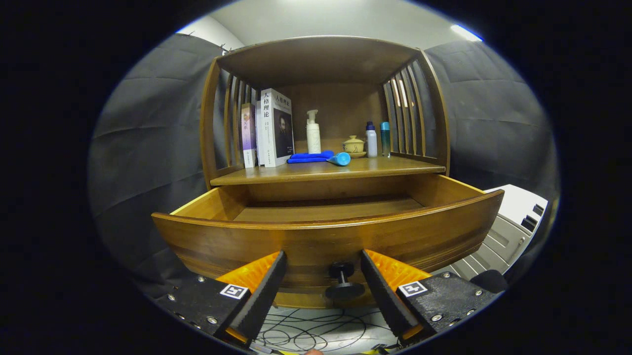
**Question:** i need the depth for the pulled-out wooden drawer located at (x=326, y=236)
In inches, please. Leave out the unit.
**Answer:** 5.3

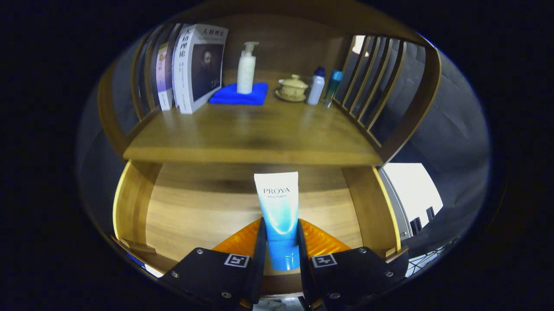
**Question:** i need the depth for the lidded cup located at (x=293, y=87)
In inches, please. Leave out the unit.
**Answer:** 12.2

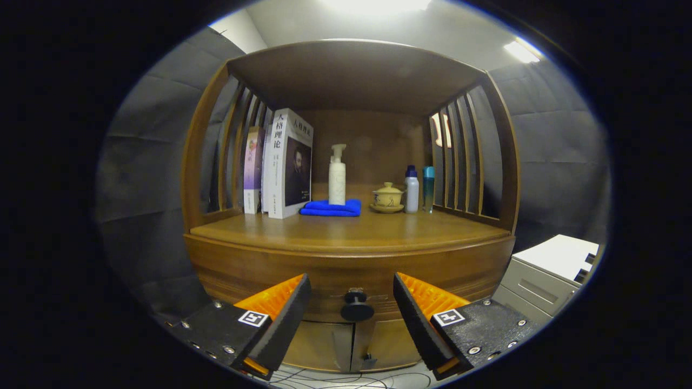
**Question:** i need the depth for the folded blue cloth located at (x=331, y=208)
In inches, please. Leave out the unit.
**Answer:** 15.9

